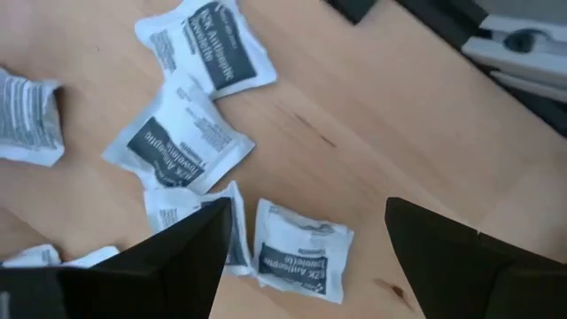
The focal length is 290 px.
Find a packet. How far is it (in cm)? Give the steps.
Pixel: (199, 39)
Edge pixels: (162, 70), (250, 31)
Size in the image = sqrt((250 - 162)^2 + (70 - 31)^2) = 96 px
Actual size: about 4.5 cm
Distance from the camera = focal length * actual size / size in the image = 290 * 4.5 / 96 = 13.6 cm
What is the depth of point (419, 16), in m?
0.134
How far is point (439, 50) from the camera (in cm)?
13.7
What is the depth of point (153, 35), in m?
0.134
